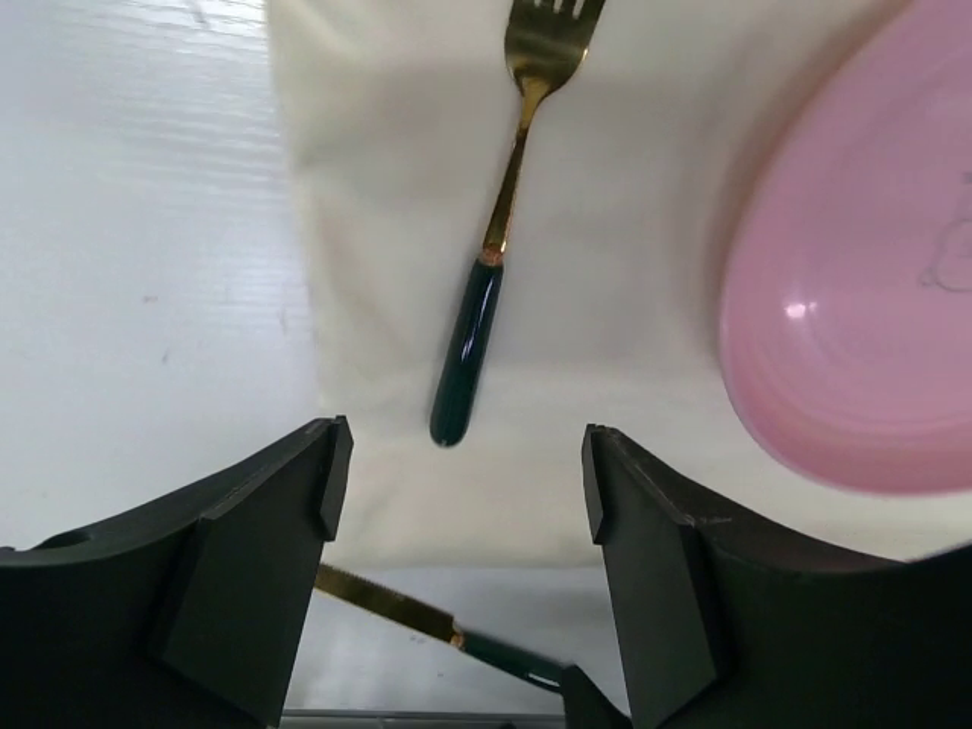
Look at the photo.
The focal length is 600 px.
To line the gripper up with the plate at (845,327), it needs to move 139 millimeters right.
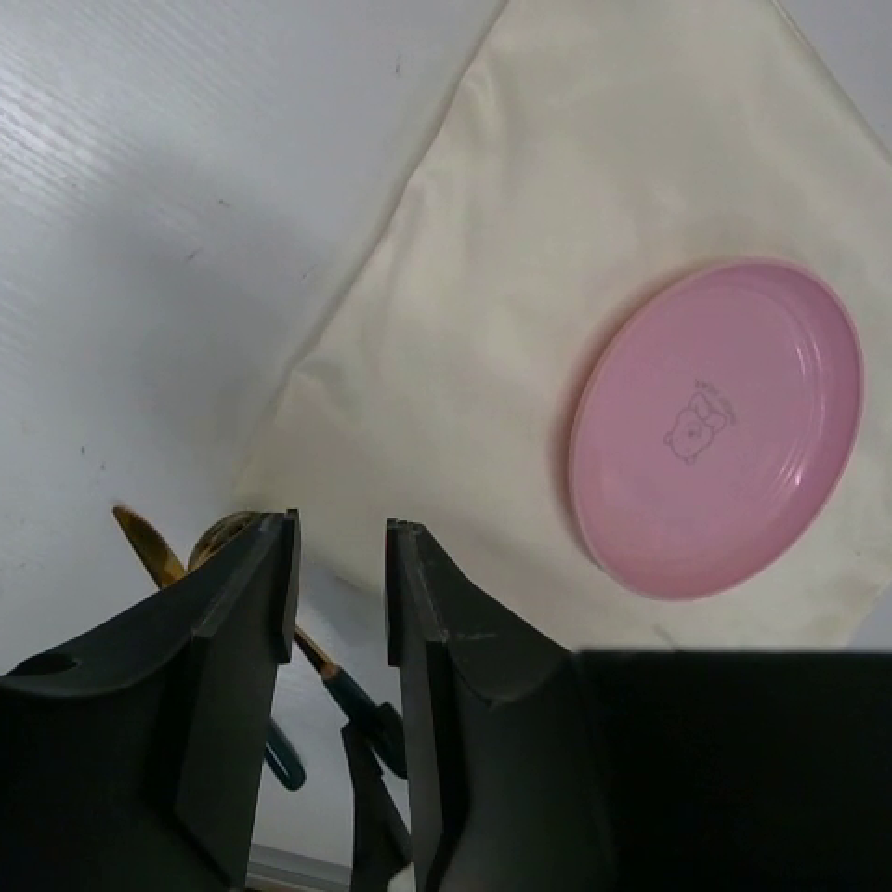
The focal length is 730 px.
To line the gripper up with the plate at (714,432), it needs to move 210 millimeters right.
